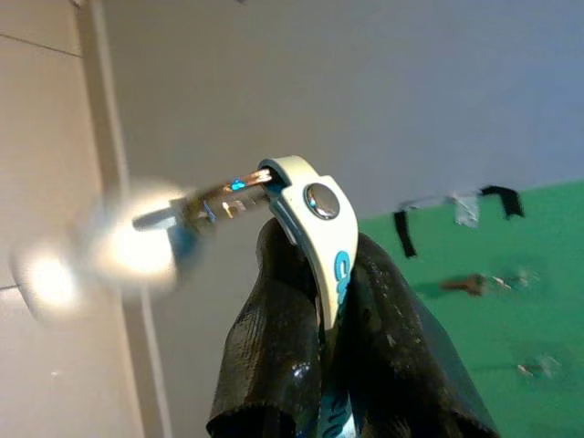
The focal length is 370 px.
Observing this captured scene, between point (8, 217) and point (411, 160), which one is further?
point (8, 217)

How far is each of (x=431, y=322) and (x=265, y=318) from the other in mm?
29

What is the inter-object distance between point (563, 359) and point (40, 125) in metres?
1.011

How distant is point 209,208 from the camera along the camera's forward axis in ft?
0.259

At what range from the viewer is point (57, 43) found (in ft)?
2.857

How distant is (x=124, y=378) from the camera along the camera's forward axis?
0.846 m

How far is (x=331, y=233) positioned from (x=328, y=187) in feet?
0.041

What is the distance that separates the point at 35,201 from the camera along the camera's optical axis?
0.778 m

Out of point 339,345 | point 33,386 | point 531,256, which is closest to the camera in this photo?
point 339,345

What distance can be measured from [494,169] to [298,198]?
0.400 m

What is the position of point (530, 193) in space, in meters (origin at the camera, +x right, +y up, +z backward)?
(0.252, 0.022, -0.379)

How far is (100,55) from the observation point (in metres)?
0.884

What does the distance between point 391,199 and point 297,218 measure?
426 millimetres

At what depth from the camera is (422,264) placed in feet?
1.480

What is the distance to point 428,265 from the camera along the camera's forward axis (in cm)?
44.7

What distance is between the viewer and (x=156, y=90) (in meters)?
0.789

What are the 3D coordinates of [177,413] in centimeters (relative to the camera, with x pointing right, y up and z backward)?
(-25.5, -44.9, -82.0)

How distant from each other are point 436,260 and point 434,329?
41.0cm

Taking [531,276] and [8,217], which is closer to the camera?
[531,276]

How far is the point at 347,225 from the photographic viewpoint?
7.4 centimetres

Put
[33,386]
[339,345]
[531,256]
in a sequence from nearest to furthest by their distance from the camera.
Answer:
[339,345], [531,256], [33,386]

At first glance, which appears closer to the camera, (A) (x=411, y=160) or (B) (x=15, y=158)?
(A) (x=411, y=160)

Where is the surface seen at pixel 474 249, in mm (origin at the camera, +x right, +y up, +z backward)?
(210, -39, -415)
